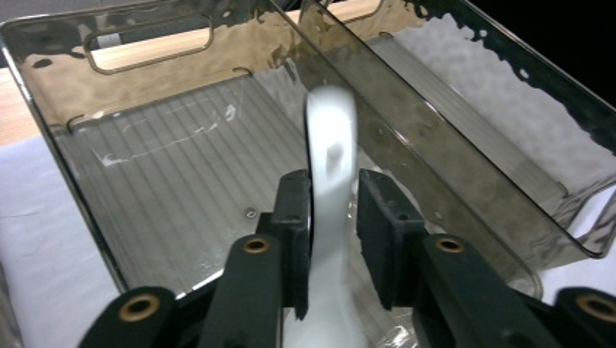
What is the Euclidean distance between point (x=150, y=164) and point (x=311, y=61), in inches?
5.2 in
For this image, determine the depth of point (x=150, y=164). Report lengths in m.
0.217 m
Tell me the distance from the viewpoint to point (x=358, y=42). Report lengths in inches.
8.8 in
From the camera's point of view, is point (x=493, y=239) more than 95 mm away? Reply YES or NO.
YES
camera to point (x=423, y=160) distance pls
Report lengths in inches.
6.9 in
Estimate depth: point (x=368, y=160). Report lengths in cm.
21.0 cm
